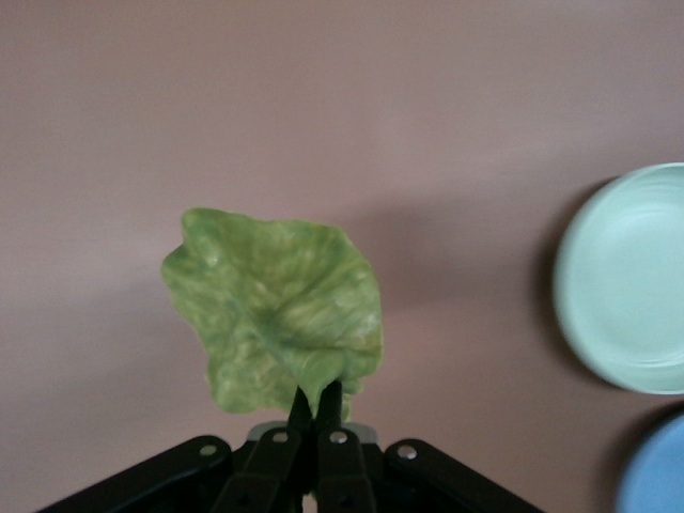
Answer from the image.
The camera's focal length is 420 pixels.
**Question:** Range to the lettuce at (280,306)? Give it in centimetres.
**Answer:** 15.6cm.

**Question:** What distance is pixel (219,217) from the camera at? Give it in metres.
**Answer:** 0.167m.

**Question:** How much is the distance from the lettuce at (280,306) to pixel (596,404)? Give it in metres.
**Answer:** 0.363m.

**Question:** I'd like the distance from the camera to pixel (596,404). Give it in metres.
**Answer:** 0.382m.

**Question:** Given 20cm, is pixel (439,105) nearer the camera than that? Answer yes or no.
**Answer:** No.

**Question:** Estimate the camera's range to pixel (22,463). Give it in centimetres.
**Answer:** 36.4cm.

